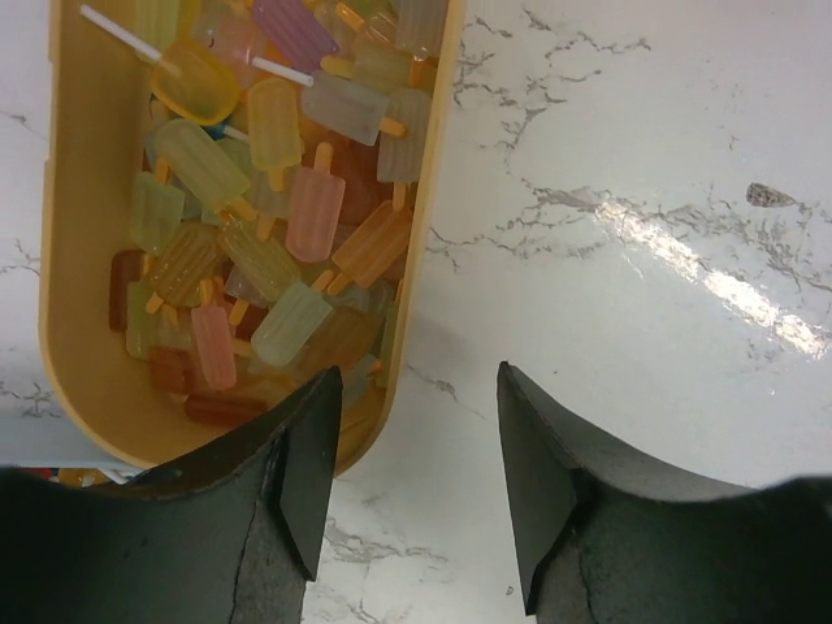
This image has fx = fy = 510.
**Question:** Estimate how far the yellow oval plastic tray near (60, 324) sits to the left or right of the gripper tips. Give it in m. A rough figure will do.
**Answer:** 0.10 to the left

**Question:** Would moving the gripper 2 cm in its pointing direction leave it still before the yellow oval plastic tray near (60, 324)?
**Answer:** No.

